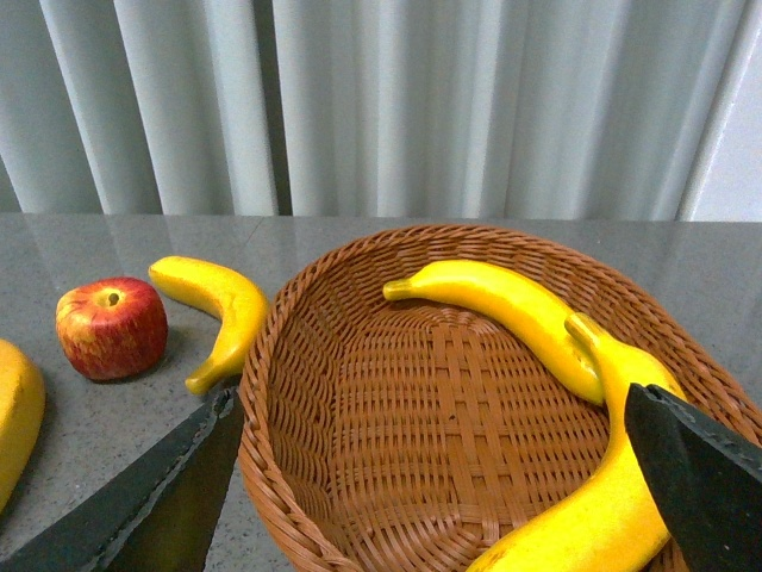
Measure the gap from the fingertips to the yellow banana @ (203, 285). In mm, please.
330 mm
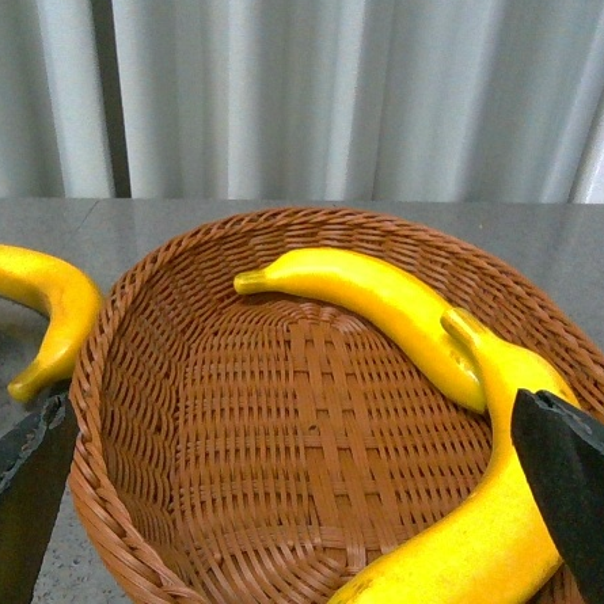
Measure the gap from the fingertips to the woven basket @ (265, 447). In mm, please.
190 mm
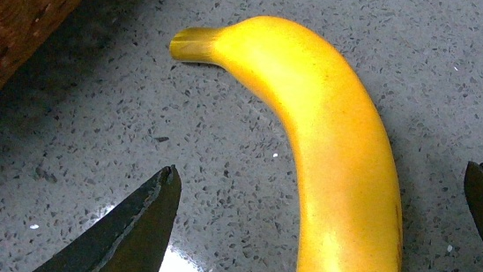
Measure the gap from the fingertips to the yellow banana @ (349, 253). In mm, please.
27 mm
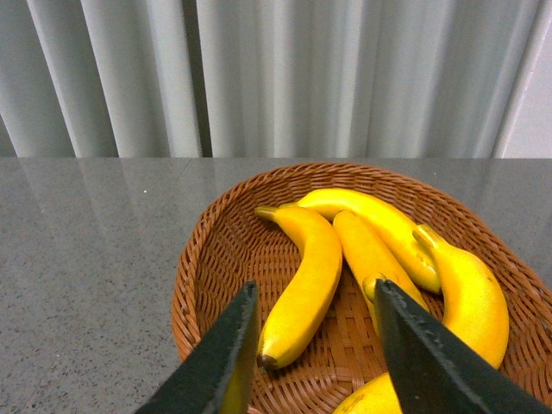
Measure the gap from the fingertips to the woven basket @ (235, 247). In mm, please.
240 mm
